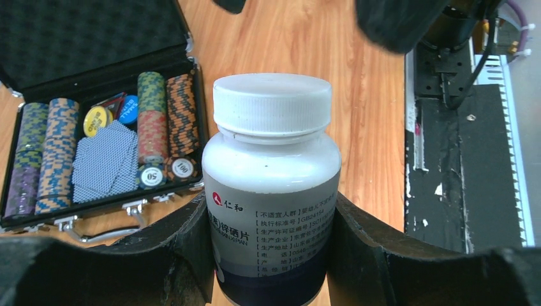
The point at (267, 23) is it farther from camera than the white-capped bottle @ (271, 159)? Write 1 for yes and 0 for no. 1
Which one is closer to the lens, the point at (322, 154) or the point at (422, 131), in this image? Reply in plain English. When the point at (322, 154) and the point at (422, 131) are compared by distance to the camera, the closer is the point at (322, 154).
i need the depth for the point at (51, 16)
Reply in plain English. The estimated depth of the point at (51, 16) from the camera is 14.9 inches.
distance from camera to the point at (161, 57)? Reply in plain English. The distance from the camera to the point at (161, 57) is 16.4 inches.
How far are the point at (497, 145) and the white-capped bottle @ (271, 159) from each other? Reply in plain English. The straight-line distance between the point at (497, 145) and the white-capped bottle @ (271, 159) is 14.7 inches.
At what distance from the camera does the point at (497, 145) appear? Reply in plain English. The point at (497, 145) has a depth from the camera of 13.1 inches.
What's the camera's distance to the point at (69, 215)? Reply in plain English. The camera sees the point at (69, 215) at a depth of 13.8 inches.
